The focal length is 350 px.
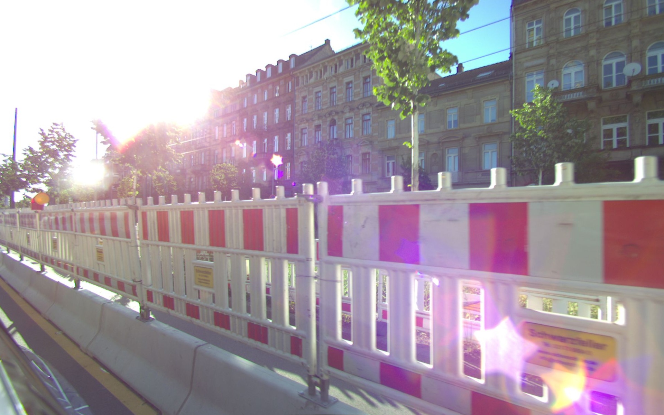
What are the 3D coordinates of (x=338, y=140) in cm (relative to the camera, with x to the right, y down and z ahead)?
(120, -695, 3740)

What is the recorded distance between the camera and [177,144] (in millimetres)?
11884

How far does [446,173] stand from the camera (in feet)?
96.8

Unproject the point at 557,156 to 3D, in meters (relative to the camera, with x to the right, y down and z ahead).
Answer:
(7.99, -1.67, 11.95)

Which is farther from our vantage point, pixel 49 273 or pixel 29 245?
pixel 49 273

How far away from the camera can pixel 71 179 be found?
18.1 meters

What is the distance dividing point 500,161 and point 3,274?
28.3 m

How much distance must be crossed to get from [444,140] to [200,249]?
26.7 metres

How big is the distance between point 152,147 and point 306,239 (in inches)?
328

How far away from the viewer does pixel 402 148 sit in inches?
1269

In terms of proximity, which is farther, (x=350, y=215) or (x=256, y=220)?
(x=256, y=220)

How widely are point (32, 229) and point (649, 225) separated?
2934cm

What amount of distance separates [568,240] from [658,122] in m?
22.7

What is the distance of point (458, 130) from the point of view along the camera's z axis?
94.7ft

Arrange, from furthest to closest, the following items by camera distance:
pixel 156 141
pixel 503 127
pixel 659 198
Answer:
pixel 659 198 → pixel 503 127 → pixel 156 141

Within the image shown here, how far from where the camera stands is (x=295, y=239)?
17.8m

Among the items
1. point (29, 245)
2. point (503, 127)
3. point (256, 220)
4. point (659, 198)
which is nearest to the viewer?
point (29, 245)

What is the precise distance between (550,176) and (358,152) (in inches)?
726

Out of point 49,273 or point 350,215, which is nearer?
point 49,273

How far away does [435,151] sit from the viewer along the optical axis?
30.1 metres

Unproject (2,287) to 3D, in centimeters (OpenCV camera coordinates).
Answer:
(-672, 164, 716)

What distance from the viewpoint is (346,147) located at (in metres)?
36.5

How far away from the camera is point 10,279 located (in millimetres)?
7288
